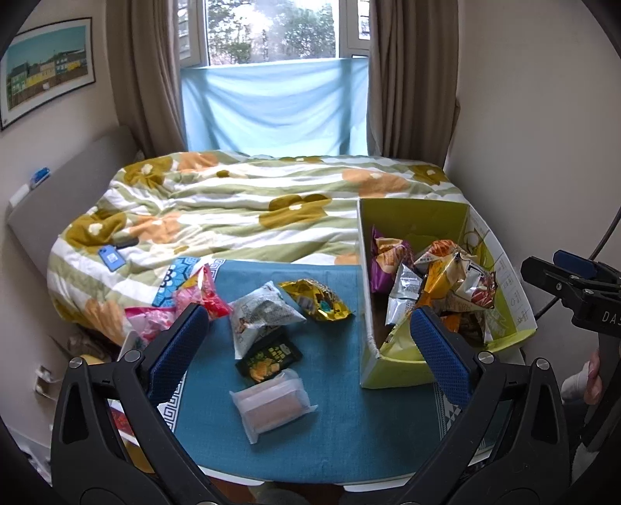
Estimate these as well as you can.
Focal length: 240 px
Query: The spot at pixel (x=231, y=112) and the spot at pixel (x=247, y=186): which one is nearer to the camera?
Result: spot at pixel (x=247, y=186)
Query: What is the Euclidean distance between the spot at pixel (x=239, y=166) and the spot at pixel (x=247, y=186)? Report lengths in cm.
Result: 21.1
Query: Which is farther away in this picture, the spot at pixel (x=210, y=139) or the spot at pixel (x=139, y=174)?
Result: spot at pixel (x=210, y=139)
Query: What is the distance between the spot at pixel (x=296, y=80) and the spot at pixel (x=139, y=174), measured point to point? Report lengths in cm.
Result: 101.8
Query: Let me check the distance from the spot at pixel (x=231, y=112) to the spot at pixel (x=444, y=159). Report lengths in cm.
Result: 135.6
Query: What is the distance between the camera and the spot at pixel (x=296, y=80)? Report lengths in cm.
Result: 118.9
